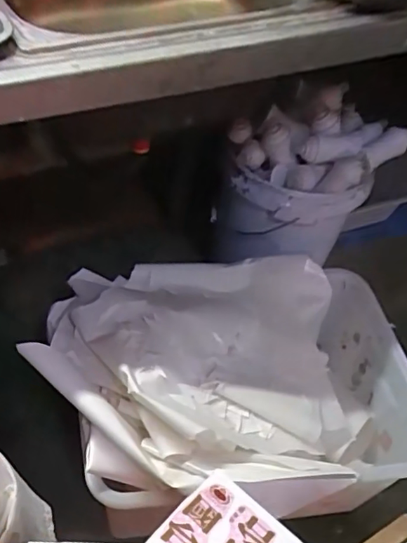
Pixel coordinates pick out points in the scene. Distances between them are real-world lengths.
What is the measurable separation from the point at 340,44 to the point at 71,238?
0.980 m

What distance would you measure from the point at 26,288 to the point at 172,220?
0.410 meters

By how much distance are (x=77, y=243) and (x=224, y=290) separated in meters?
0.681

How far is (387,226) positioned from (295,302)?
75.3cm

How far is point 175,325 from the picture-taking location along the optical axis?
32.95 inches

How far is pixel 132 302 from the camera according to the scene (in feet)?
2.788

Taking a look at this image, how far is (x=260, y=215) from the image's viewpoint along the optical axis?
1.183 m

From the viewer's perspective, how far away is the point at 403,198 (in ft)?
5.451

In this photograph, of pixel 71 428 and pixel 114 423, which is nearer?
pixel 114 423

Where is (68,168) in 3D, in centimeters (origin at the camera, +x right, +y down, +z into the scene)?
(-35.9, -25.8, 145.6)

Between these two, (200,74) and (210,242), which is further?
(210,242)

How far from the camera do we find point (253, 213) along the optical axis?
3.911 feet

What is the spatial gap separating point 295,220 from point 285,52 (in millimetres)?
433

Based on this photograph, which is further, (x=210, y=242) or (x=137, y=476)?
(x=210, y=242)

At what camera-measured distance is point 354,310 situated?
1092 millimetres

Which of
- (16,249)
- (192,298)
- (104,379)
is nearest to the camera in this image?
(104,379)

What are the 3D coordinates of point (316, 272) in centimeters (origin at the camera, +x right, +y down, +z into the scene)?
(21.1, 1.2, 108.3)

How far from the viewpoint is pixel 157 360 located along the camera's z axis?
77.1 cm

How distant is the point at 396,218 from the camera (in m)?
1.680

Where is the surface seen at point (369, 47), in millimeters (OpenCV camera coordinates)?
(203, -271, 795)

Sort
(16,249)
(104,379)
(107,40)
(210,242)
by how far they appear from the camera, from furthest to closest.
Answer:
(16,249) > (210,242) > (104,379) > (107,40)

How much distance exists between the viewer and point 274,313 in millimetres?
1025

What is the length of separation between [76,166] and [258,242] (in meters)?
0.530
